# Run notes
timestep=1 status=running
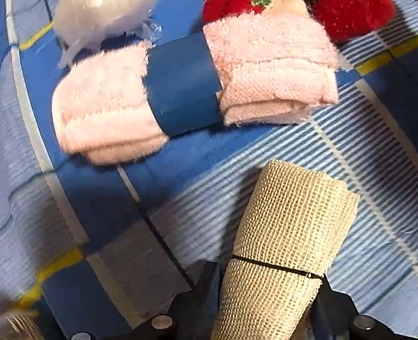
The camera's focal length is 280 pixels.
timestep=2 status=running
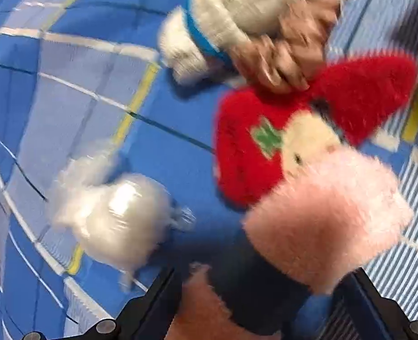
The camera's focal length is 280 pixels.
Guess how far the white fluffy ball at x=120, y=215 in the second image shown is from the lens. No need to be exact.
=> 120 millimetres
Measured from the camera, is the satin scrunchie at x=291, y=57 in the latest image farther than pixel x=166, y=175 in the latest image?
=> no
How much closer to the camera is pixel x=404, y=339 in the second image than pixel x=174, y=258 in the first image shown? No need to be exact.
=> 57 millimetres
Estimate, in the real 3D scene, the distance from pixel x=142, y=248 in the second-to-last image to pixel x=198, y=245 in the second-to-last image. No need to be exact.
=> 24 millimetres
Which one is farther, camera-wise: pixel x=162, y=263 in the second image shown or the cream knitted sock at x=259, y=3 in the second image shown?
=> pixel x=162, y=263 in the second image shown
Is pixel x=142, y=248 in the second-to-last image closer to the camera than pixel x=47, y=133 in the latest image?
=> yes
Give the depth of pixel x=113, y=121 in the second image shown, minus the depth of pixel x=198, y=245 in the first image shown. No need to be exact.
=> 68 millimetres
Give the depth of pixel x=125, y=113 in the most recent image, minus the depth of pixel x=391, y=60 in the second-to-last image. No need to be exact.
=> 56 millimetres
